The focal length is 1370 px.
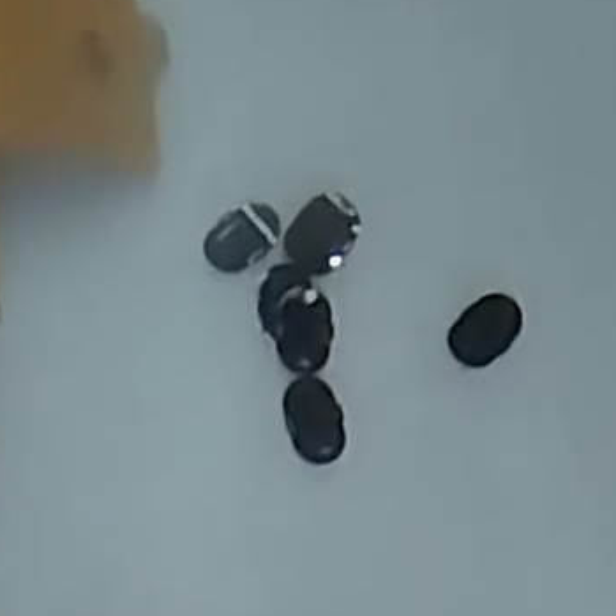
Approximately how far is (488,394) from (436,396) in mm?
12

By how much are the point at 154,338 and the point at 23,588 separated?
6.3 centimetres

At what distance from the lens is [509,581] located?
0.327 meters

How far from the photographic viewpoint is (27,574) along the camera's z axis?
0.313 m

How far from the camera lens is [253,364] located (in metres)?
0.323

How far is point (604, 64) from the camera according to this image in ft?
1.158

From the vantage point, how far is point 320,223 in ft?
1.077

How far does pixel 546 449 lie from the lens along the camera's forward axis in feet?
1.084

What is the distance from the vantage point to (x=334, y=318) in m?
0.326

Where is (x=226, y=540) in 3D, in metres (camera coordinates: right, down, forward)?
(-0.018, 0.052, 0.317)

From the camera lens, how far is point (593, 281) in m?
0.334

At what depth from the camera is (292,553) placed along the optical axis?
317mm

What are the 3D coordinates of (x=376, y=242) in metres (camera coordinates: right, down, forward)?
(0.017, -0.016, 0.331)

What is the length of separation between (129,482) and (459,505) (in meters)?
0.076

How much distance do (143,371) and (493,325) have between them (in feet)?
0.274

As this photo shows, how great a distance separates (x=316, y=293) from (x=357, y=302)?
0.034 ft

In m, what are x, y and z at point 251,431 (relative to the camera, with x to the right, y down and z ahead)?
(-0.013, 0.028, 0.321)

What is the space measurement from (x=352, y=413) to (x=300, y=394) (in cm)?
1.3
